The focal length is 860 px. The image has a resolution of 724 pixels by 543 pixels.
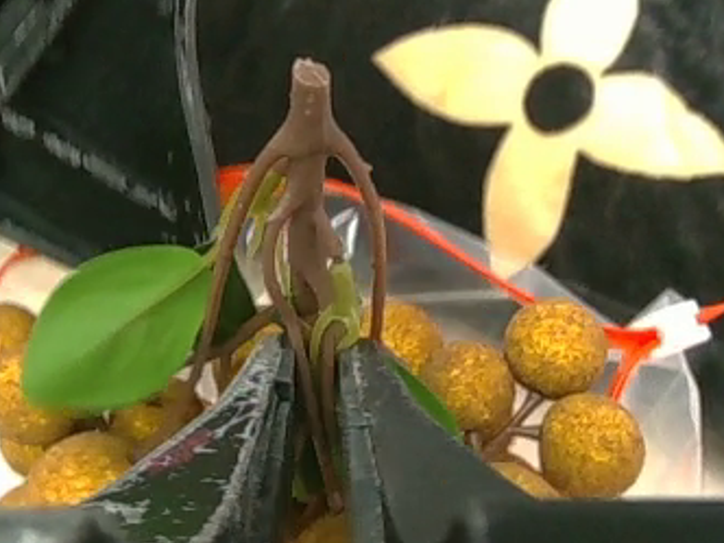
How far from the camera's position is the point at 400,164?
41.0 centimetres

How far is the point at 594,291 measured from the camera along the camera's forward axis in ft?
1.31

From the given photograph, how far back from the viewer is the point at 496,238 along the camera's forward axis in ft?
1.34

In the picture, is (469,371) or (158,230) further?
(158,230)

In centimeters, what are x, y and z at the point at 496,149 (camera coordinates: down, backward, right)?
(-5.6, -39.1, 6.1)

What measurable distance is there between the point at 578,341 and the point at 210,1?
292 millimetres

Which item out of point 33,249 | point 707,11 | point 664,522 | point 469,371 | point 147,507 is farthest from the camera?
point 707,11

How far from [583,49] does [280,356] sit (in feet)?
0.98

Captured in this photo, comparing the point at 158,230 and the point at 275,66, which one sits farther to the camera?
the point at 275,66

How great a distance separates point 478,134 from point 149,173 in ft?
0.73

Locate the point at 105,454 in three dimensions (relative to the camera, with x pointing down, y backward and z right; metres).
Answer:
(0.033, -0.154, -0.046)

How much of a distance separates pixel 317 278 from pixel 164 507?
0.07 metres

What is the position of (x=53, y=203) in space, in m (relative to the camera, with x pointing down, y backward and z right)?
(-0.016, -0.194, -0.071)

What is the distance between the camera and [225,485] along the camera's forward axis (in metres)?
0.09

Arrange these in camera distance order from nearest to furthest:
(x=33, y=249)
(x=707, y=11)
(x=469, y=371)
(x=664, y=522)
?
(x=664, y=522) < (x=469, y=371) < (x=33, y=249) < (x=707, y=11)

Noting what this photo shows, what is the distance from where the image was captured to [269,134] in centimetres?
42.4

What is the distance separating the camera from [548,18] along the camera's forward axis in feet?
1.27

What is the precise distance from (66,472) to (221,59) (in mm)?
297

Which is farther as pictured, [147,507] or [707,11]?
[707,11]

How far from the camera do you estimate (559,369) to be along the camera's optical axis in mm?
180

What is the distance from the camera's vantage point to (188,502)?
8.1 centimetres

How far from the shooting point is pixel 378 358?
135mm

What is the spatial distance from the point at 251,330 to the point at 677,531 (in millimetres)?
117
